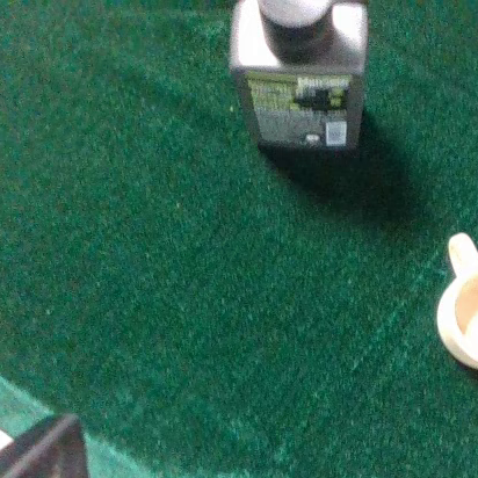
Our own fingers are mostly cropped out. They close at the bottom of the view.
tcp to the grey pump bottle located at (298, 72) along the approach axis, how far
Something like 23.4 cm.
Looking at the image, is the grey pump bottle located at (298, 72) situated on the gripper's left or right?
Left!
